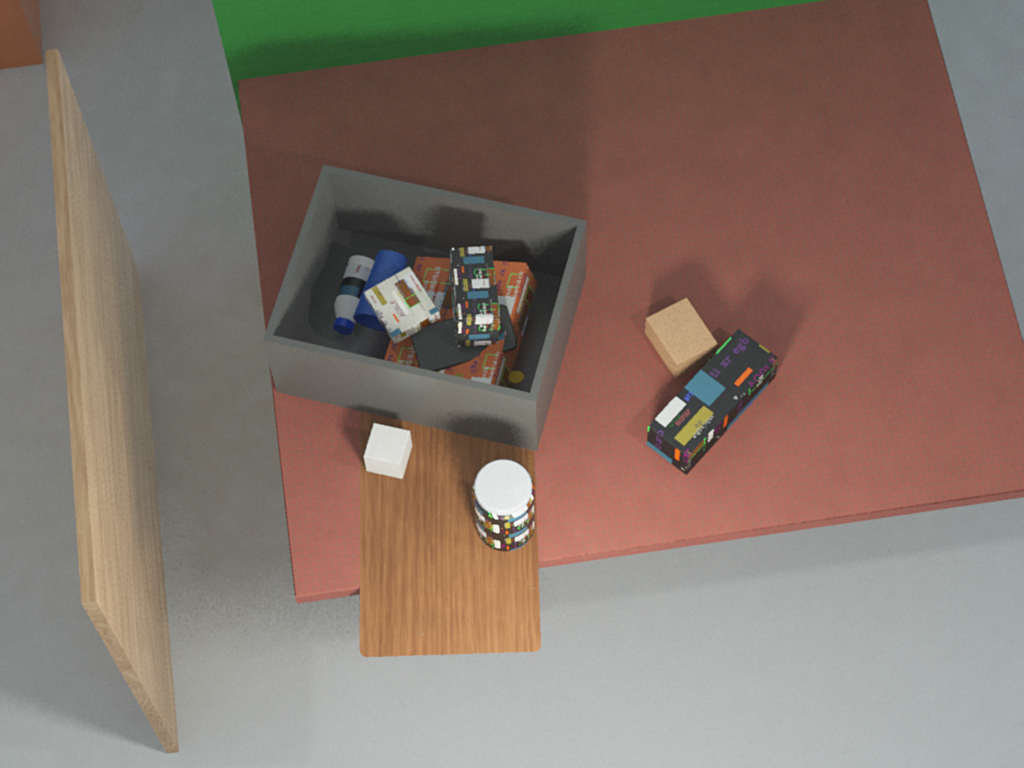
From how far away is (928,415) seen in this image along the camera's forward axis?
3236mm

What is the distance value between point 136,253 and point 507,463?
1281 millimetres

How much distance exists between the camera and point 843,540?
3.80m

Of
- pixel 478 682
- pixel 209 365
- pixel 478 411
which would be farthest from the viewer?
pixel 209 365

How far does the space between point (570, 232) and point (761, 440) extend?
41.4cm

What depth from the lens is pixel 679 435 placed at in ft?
10.36

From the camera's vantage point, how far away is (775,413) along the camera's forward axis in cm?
324.3

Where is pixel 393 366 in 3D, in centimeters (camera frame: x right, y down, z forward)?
(-16.7, -2.5, 310.0)

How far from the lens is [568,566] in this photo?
378.7 centimetres

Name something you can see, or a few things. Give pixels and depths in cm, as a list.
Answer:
- bottle (351,293): 328.9 cm

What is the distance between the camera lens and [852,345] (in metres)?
3.29

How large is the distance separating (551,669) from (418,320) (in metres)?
0.81

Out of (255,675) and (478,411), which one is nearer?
(478,411)

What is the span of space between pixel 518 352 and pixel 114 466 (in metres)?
0.65

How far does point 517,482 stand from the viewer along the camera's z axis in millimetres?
3044

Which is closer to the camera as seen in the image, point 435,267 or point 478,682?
point 435,267

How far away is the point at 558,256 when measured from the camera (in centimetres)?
329.1

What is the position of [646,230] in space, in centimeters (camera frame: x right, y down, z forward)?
(20.7, -23.6, 338.3)
